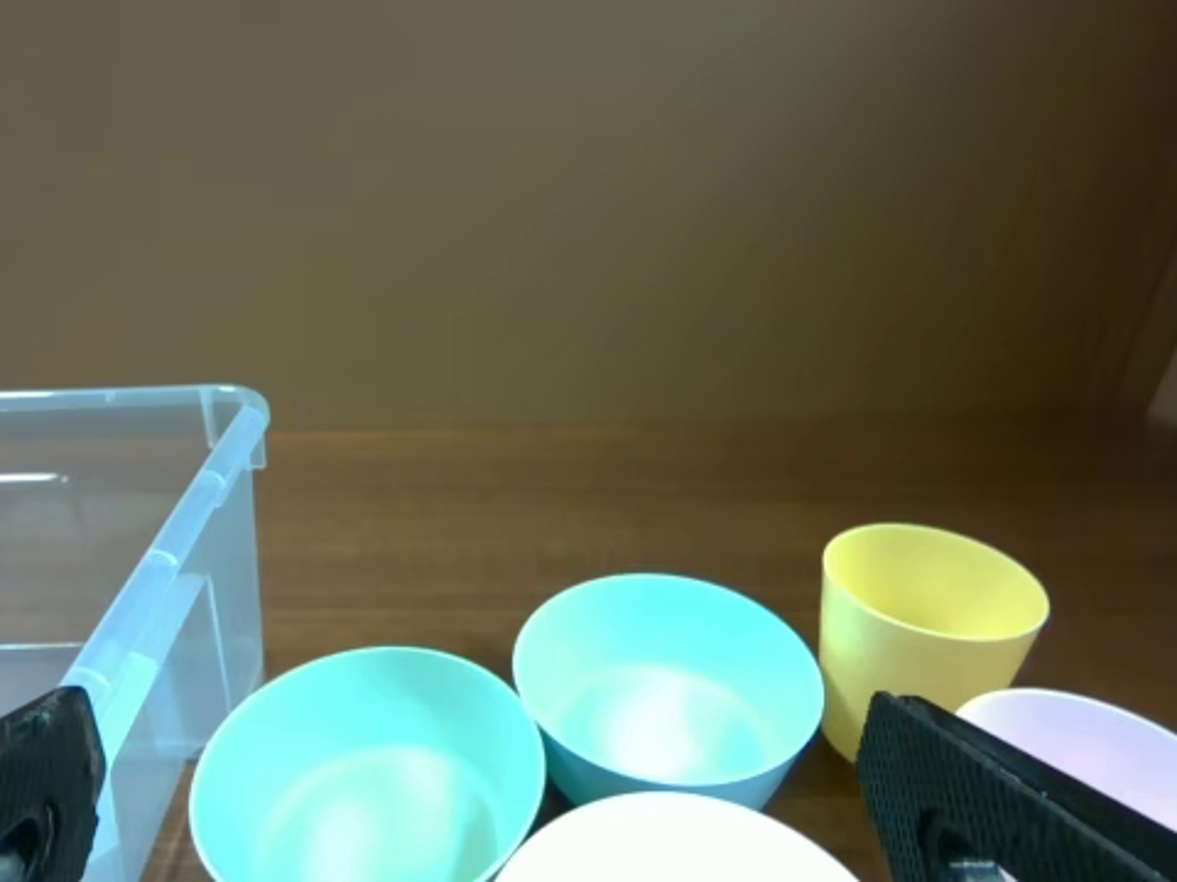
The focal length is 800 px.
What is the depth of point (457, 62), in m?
0.53
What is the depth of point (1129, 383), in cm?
65.4
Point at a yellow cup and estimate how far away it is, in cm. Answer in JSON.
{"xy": [935, 603], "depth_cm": 33.8}
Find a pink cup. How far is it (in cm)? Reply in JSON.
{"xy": [1104, 746], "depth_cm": 23.9}
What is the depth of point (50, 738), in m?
0.08
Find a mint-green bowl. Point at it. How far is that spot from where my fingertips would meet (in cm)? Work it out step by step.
Where the fingertips would meet: at (498, 730), depth ~ 9.5 cm
Mint-green bowl: at (369, 780), depth ~ 31.7 cm
Forward = object depth - fingertip depth = 31.7 - 9.5 = 22.2 cm
Right of the fingertips ~ -5.2 cm
Down from the fingertips ~ 10.2 cm
Distance = sqrt(forward**2 + right**2 + down**2) = sqrt(22.2**2 + (-5.2)**2 + 10.2**2) = 25.0 cm
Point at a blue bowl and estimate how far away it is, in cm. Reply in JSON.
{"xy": [668, 677], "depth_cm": 36.8}
